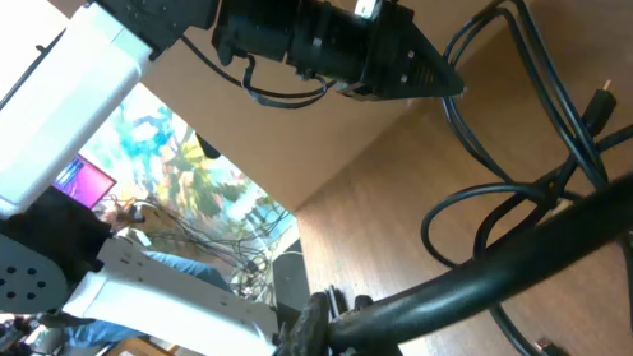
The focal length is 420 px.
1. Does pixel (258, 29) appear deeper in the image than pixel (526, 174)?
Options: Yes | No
No
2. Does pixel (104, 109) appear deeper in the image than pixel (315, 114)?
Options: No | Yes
No
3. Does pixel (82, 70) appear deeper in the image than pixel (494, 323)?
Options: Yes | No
No
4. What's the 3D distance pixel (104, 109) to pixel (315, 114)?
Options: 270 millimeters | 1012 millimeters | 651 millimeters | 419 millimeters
651 millimeters
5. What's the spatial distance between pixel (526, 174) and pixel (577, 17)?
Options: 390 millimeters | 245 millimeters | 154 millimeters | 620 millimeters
390 millimeters
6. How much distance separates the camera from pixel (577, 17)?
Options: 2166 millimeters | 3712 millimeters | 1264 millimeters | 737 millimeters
737 millimeters
